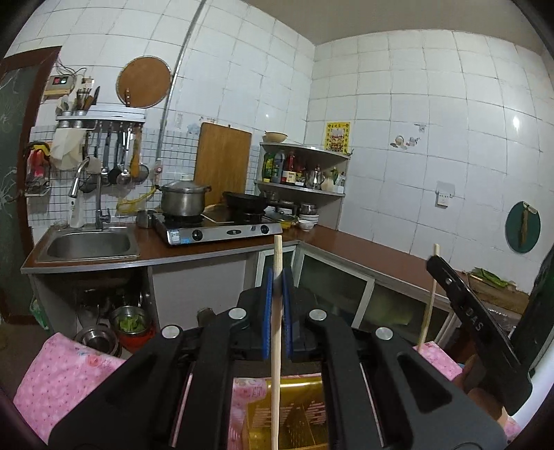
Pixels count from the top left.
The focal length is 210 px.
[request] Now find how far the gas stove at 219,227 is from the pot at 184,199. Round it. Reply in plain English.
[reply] Approximately 9 inches.
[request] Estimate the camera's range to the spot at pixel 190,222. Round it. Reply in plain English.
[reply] 41 inches from the camera.
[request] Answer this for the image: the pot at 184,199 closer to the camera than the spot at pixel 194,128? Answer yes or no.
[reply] yes
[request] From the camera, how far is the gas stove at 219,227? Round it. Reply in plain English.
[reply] It's about 41 inches away.
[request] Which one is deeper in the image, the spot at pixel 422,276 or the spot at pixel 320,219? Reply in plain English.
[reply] Farther: the spot at pixel 320,219
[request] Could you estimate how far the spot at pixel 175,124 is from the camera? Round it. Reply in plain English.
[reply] About 47 inches.
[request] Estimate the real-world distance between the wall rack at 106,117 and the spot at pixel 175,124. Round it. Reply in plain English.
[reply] Best guess: 19 inches.
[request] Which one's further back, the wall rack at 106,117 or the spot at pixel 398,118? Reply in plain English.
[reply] My answer is the spot at pixel 398,118.
